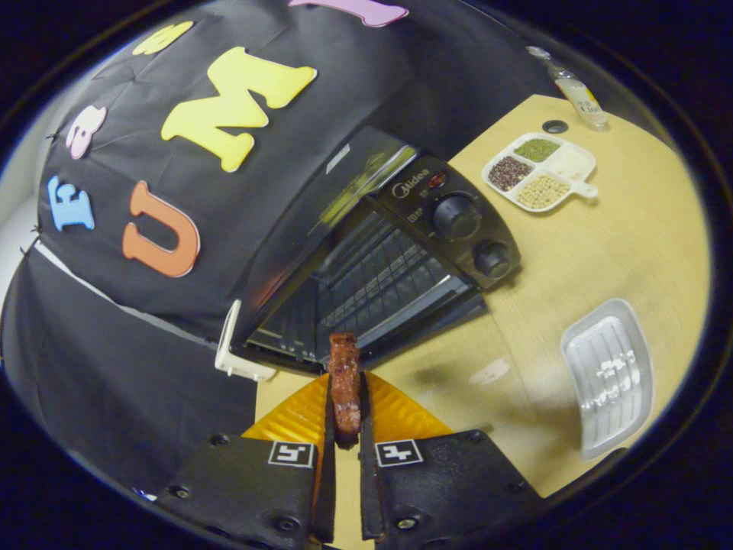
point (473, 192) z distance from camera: 15.6cm
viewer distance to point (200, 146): 41.8cm
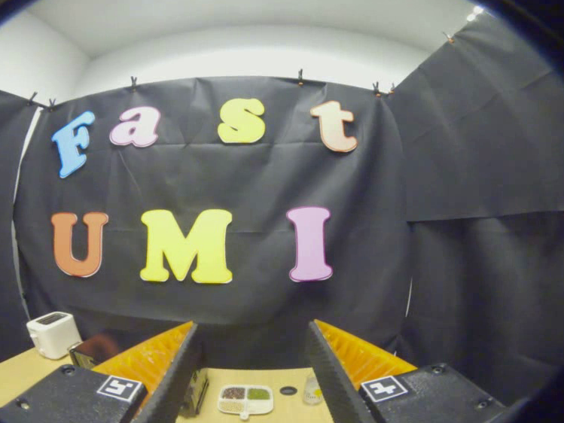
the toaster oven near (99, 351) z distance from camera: 39.0cm
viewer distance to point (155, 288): 76.7cm
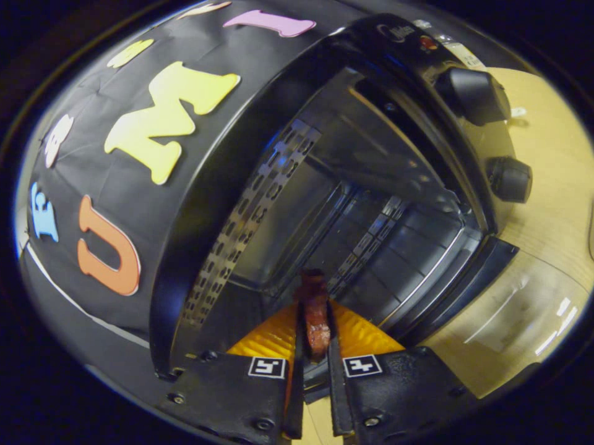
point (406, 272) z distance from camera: 14.0cm
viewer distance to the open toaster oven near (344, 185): 28.0cm
